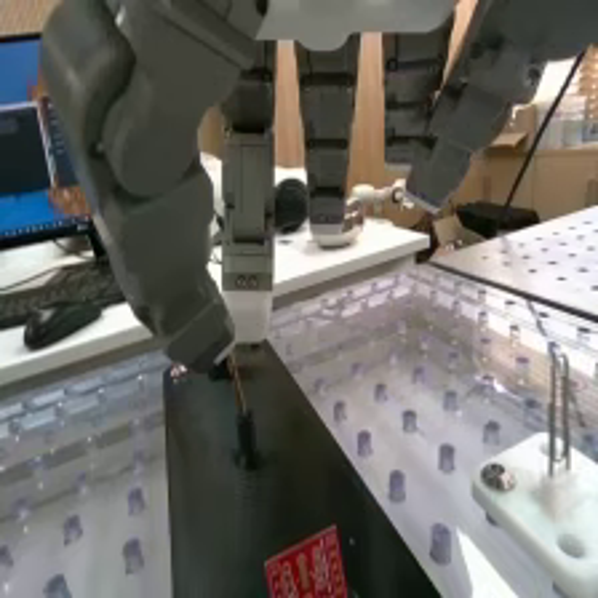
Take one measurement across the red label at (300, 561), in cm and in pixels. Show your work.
Real size ≈ 2.0 cm
Opposite edges: (265, 561), (343, 561)
Size in pixels = 343 − 265 = 78 px
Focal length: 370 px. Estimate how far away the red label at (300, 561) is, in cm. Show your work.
Distance from the camera = focal length × real size ÷ size in pixels = 370 × 2.0 ÷ 78 = 9.5 cm
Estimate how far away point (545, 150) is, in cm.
239.6
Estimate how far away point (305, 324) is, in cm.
28.0
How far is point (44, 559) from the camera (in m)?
0.140
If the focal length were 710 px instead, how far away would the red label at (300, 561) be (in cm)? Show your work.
Distance from the camera = focal length × real size ÷ size in pixels = 710 × 2.0 ÷ 78 = 18.2 cm
